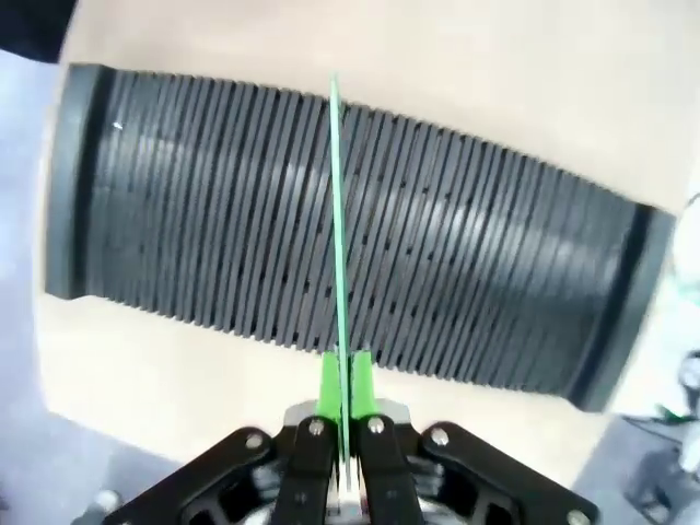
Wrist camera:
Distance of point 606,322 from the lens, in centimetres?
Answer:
It's roughly 27.2 cm from the lens.
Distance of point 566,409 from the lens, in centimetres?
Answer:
Somewhere near 31.9 cm.
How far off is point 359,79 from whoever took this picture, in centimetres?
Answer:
Estimated at 26.1 cm.
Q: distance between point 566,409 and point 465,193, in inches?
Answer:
It comes to 9.1 in.
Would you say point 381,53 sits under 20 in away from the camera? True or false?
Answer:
true
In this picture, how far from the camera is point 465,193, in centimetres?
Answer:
That's 26.0 cm.
